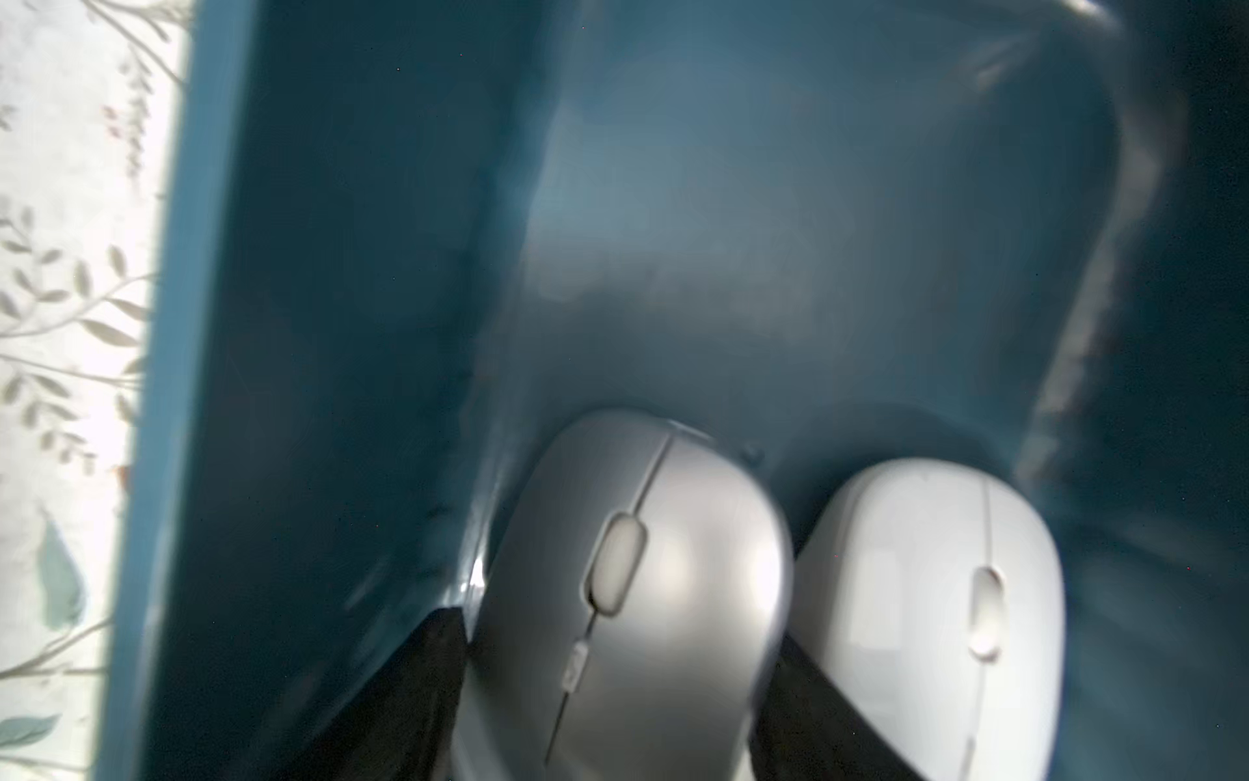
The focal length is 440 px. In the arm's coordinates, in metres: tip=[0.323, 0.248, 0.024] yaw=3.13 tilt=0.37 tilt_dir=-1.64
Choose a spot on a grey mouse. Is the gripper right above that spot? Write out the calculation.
Grey mouse: pixel (635, 603)
Spot straight below the gripper: (608, 632)
Error right in the picture ≈ 0.004 m
Error up in the picture ≈ 0.018 m
Picture right, in the arm's axes = (cos(yaw), sin(yaw)) = (cos(3.13), sin(3.13)) = (-1.000, 0.012)
Picture up, in the arm's axes = (-sin(yaw), cos(yaw)) = (-0.012, -1.000)
Move = error right × picture right + error up × picture up = 0.004 × (-1.000, 0.012) + 0.018 × (-0.012, -1.000) = (-0.004, -0.018) m
Target = tip + move = (0.323, 0.248) + (-0.004, -0.018) = (0.319, 0.230) m
Distance to move = √((-0.004)² + (-0.018)²) = 0.018 m
Lined up (within 0.02 m)? 0.018 < 0.02, so yes
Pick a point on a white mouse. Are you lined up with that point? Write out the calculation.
White mouse: pixel (926, 614)
Spot straight below the gripper: (608, 632)
Error right in the picture ≈ 0.064 m
Error up in the picture ≈ 0.009 m
Picture right, in the arm's axes = (cos(yaw), sin(yaw)) = (cos(3.13), sin(3.13)) = (-1.000, 0.012)
Picture up, in the arm's axes = (-sin(yaw), cos(yaw)) = (-0.012, -1.000)
Move = error right × picture right + error up × picture up = 0.064 × (-1.000, 0.012) + 0.009 × (-0.012, -1.000) = (-0.064, -0.008) m
Target = tip + move = (0.323, 0.248) + (-0.064, -0.008) = (0.259, 0.240) m
Distance to move = √((-0.064)² + (-0.008)²) = 0.064 m
Lined up (within 0.02 m)? 0.064 ≥ 0.02, so no
